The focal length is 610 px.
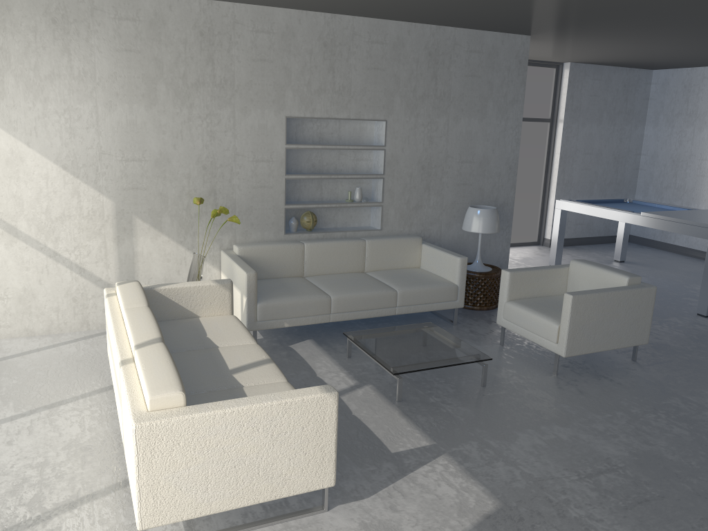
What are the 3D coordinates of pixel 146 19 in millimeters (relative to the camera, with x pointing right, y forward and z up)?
(-1503, 4436, 1783)

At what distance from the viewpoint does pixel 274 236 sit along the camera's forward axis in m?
5.22

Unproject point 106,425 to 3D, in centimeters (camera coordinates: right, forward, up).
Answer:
(-135, 335, -87)

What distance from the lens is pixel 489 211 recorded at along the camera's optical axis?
551cm

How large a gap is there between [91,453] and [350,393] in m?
1.51

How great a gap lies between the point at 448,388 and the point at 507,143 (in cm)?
298

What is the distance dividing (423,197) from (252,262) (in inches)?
70.1

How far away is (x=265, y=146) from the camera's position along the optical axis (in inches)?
197

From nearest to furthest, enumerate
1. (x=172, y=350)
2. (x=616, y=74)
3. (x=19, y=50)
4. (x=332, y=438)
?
(x=332, y=438)
(x=172, y=350)
(x=19, y=50)
(x=616, y=74)

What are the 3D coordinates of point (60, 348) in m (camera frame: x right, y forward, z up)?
(-2.10, 4.40, -0.59)

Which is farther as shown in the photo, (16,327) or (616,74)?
(616,74)

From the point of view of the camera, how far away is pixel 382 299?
482cm

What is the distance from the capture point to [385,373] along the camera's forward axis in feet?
13.7

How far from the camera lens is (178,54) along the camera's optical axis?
15.0ft

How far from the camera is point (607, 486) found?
116 inches

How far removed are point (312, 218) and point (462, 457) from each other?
9.15ft

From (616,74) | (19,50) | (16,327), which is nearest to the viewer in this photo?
(19,50)

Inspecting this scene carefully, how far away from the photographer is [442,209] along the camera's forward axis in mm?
5857

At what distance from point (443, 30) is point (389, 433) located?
3695 millimetres

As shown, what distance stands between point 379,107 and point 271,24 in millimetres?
1149

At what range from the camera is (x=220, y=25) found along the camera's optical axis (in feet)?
15.3

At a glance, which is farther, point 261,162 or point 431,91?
point 431,91

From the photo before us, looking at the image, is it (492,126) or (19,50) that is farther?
(492,126)
